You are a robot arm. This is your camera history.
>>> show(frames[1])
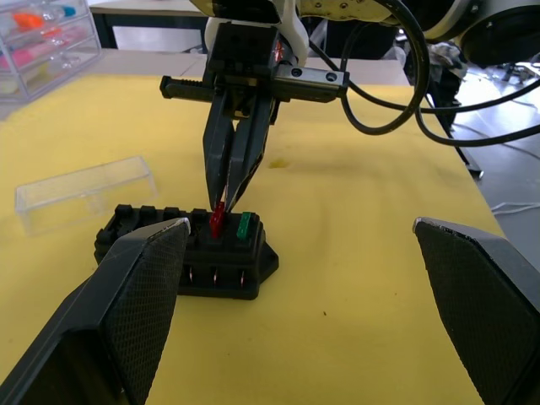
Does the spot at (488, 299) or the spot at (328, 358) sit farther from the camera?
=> spot at (328, 358)
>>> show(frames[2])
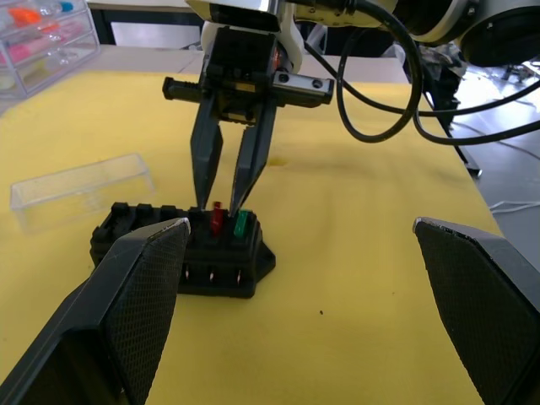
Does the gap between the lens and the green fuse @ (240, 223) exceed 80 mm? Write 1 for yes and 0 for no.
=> 1
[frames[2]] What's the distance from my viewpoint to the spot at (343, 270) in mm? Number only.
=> 191
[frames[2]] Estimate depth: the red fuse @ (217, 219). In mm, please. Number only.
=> 178
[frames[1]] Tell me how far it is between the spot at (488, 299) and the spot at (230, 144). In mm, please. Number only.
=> 150
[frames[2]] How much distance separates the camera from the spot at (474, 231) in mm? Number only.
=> 81
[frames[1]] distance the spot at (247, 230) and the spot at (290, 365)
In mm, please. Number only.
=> 68
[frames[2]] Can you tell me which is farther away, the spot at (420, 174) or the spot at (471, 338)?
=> spot at (420, 174)
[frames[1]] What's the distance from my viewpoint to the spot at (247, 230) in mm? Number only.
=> 173
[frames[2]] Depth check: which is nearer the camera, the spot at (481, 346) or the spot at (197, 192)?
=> spot at (481, 346)
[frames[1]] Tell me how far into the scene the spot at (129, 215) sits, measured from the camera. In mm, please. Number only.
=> 191
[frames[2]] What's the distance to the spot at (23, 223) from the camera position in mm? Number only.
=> 222
